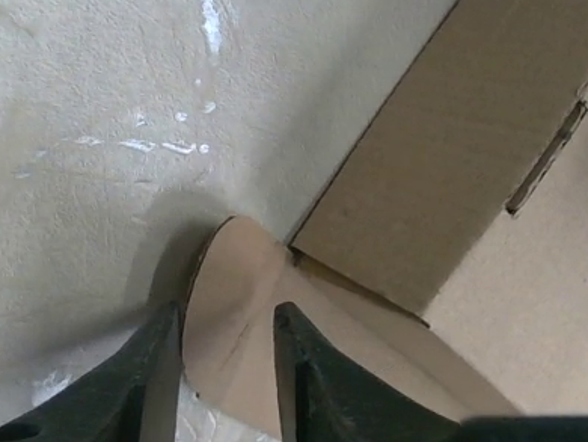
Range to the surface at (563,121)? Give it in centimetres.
13.7
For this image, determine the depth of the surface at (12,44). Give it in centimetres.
11.5
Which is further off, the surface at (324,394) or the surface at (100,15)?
surface at (100,15)
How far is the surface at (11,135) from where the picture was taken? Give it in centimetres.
11.9
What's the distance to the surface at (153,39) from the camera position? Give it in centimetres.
13.1
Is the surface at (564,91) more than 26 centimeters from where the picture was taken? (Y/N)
N
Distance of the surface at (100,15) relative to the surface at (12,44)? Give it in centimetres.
1.9
